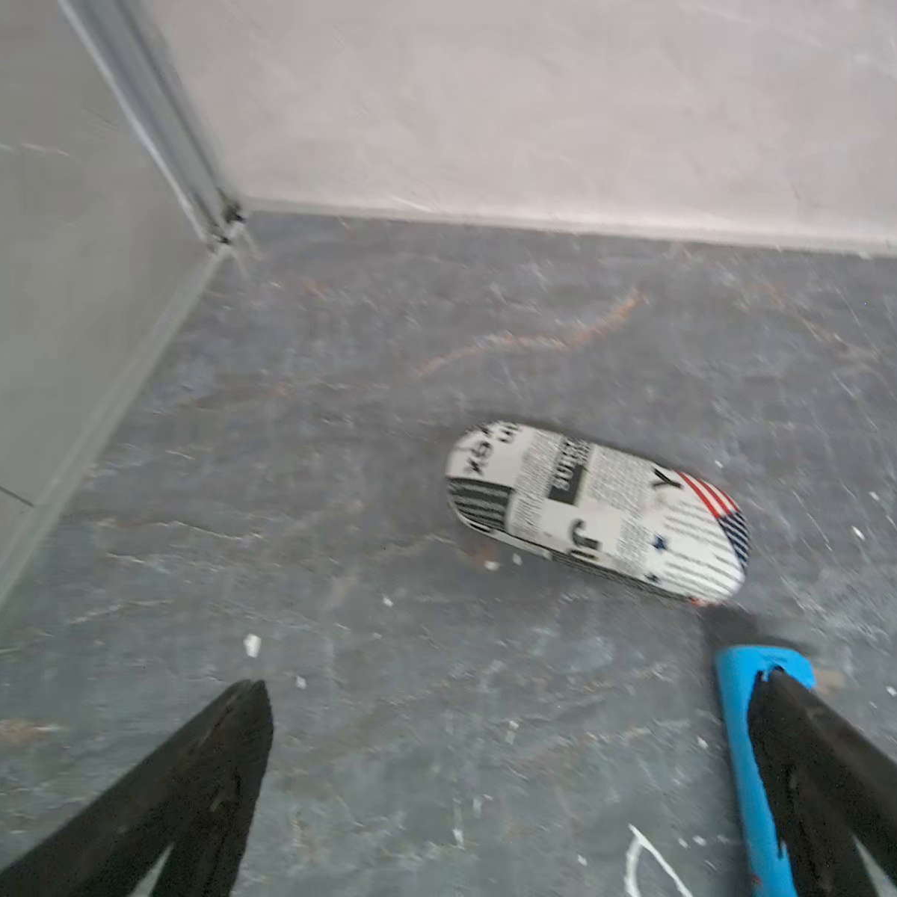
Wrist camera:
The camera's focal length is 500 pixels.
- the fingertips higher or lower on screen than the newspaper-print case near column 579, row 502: Lower.
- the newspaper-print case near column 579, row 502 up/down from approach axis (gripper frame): Down by 5.7 cm.
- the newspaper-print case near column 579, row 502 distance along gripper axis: 14.6 cm.
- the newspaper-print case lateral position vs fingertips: Right by 3.4 cm.
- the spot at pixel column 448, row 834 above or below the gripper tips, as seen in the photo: Below.
